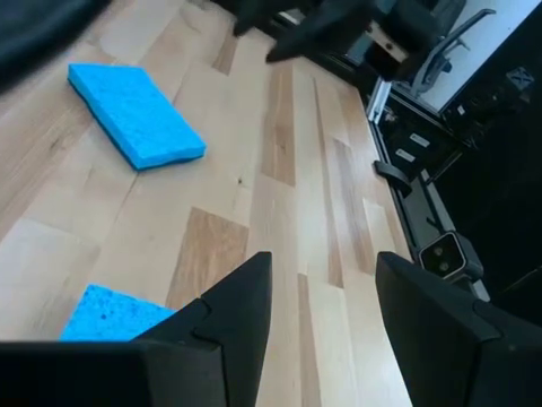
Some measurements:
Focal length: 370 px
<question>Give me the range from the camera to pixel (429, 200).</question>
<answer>I'd say 106.1 inches.</answer>
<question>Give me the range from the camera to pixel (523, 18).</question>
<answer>I'd say 107.4 inches.</answer>
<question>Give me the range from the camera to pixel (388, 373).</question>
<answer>I'd say 10.1 inches.</answer>
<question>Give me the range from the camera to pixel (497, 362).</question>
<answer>I'd say 2.0 inches.</answer>
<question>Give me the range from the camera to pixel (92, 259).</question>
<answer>I'd say 8.3 inches.</answer>
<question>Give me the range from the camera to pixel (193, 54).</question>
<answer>I'd say 17.3 inches.</answer>
